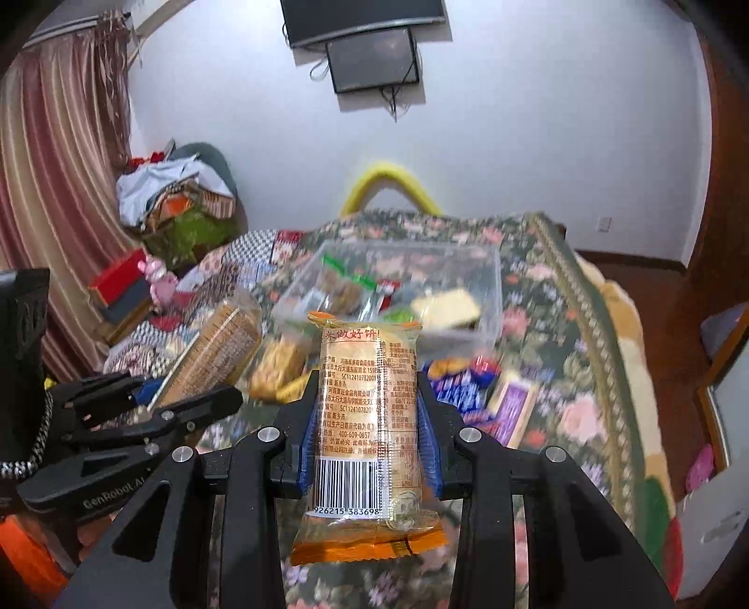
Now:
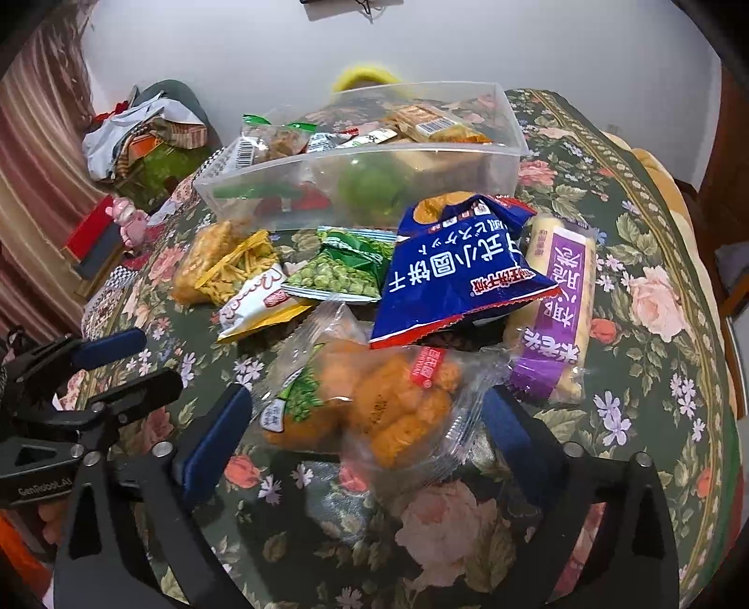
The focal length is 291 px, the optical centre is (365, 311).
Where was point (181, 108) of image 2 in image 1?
[214, 176]
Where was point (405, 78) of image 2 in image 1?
[420, 179]
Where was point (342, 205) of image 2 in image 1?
hidden
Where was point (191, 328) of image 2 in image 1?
[258, 418]
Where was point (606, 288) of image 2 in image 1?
[543, 413]
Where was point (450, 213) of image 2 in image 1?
[449, 376]
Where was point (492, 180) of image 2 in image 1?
[477, 350]
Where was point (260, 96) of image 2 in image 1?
[288, 179]
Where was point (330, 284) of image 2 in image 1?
hidden
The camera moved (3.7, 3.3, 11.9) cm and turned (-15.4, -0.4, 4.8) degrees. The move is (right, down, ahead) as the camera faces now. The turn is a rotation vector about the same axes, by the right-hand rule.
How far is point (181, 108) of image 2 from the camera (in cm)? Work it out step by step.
In image 1: (214, 176)
Lens distortion: too large to triangulate
Depth by eye ~ 96.8 cm
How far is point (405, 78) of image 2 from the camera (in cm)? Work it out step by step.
In image 1: (420, 179)
Lens distortion: too large to triangulate
Depth by eye ~ 97.6 cm
